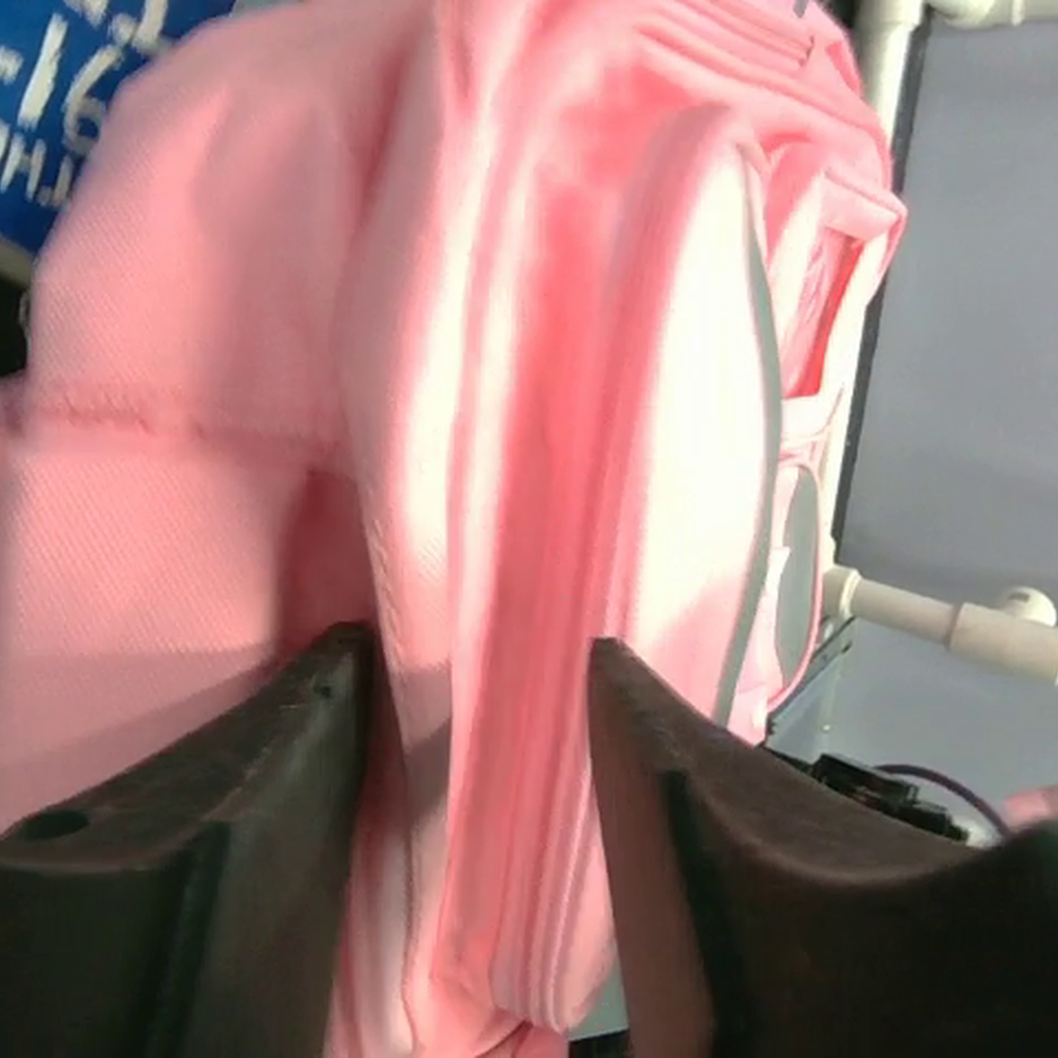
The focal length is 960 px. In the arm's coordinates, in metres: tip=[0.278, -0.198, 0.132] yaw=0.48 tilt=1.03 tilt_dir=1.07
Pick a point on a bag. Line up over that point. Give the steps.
Bag: pixel (543, 331)
Spot straight below the gripper: (474, 651)
Gap right in the picture ≈ 0.016 m
Gap up in the picture ≈ 0.047 m
Picture right, in the arm's axes = (cos(yaw), sin(yaw)) = (cos(0.48), sin(0.48)) = (0.887, 0.462)
Picture up, in the arm's axes = (-sin(yaw), cos(yaw)) = (-0.462, 0.887)
Move = gap right × picture right + gap up × picture up = 0.016 × (0.887, 0.462) + 0.047 × (-0.462, 0.887) = (-0.008, 0.049) m
Goal = tip + move = (0.278, -0.198) + (-0.008, 0.049) = (0.270, -0.149) m
Distance to move = √((-0.008)² + 0.049²) = 0.050 m
Lined up before moving (within 0.02 m)? 0.050 ≥ 0.02, so no
